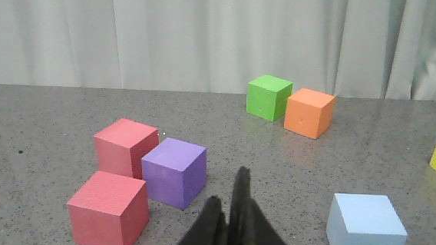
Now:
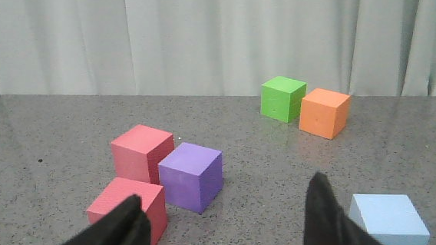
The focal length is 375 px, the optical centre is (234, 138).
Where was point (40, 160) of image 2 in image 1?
[20, 152]
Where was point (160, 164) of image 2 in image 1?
[143, 159]
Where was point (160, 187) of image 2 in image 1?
[143, 182]
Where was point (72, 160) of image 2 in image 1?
[53, 152]
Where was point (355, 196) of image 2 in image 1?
[336, 195]
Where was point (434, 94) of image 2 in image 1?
[416, 97]
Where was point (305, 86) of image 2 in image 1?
[291, 85]
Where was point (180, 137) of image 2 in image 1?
[164, 133]
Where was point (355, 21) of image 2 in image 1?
[342, 22]
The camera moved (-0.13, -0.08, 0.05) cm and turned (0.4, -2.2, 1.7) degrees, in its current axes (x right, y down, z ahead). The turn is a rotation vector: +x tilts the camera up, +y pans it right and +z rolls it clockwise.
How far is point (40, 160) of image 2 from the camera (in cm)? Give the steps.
Same point in image 1: (20, 152)
Lens distortion: small
Corrected for the turn = (20, 152) rotated by (-0.4, 2.2, -1.7) degrees = (39, 160)
Parallax in x = 39 - 40 = -1 px, too small to triangulate
Estimated depth ≈ 58.1 cm
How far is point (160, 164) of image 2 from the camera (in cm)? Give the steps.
Same point in image 1: (143, 159)
Lens distortion: small
Corrected for the turn = (143, 159) rotated by (-0.4, 2.2, -1.7) degrees = (159, 164)
Parallax in x = 159 - 160 = -1 px, too small to triangulate
Estimated depth ≈ 46.2 cm
